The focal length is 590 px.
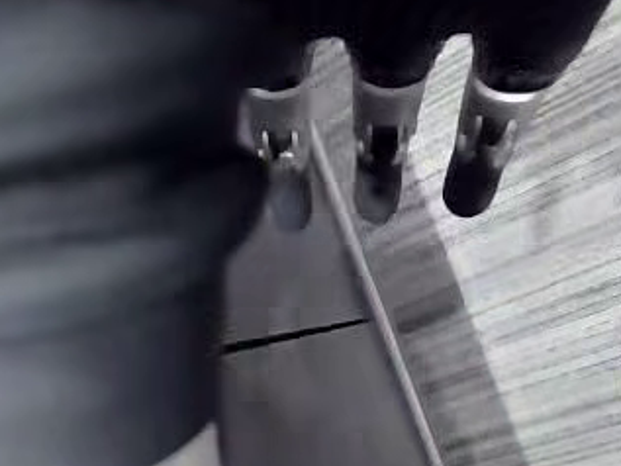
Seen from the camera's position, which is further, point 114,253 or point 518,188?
point 518,188

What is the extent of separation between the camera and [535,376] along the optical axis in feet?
1.901

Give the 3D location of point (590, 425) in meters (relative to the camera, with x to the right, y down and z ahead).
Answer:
(0.276, 0.189, 0.554)

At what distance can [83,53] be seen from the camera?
0.045 meters

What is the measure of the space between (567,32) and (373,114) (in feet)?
0.186

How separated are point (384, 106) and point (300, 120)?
0.019 metres

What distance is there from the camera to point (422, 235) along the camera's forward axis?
2.103 feet

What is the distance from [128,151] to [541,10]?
0.061 m

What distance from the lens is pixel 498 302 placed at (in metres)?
0.598

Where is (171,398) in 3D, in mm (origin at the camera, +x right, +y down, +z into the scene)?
(-15, 17, 61)

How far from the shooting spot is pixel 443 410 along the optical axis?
0.632 meters

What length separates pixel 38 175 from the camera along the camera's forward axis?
47 mm

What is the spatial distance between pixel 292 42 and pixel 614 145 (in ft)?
1.813

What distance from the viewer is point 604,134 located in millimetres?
545

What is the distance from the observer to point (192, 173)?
2.16 inches

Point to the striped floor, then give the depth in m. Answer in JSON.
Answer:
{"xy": [618, 296], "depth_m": 0.540}

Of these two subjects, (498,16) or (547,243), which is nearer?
(498,16)

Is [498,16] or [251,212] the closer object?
[251,212]
